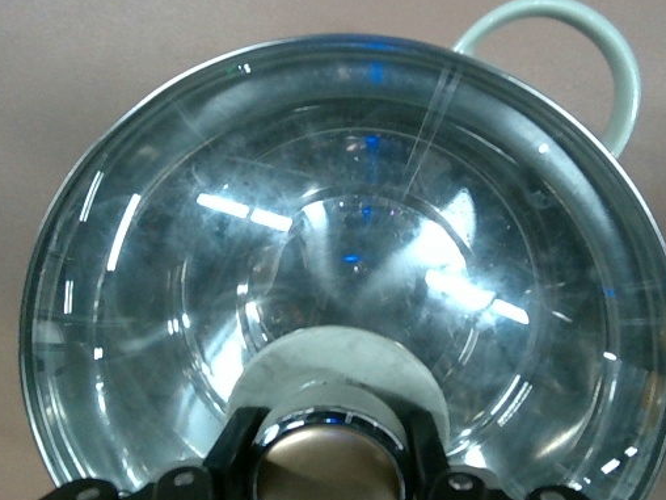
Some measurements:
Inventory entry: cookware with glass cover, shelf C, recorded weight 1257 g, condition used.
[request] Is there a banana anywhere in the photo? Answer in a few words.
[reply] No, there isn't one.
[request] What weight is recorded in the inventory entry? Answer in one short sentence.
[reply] The recorded weight is 1257 g.
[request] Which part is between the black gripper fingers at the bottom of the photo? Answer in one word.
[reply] Knob
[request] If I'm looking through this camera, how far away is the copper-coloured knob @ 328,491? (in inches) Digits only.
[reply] 5.1
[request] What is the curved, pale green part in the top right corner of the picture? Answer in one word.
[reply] Handle
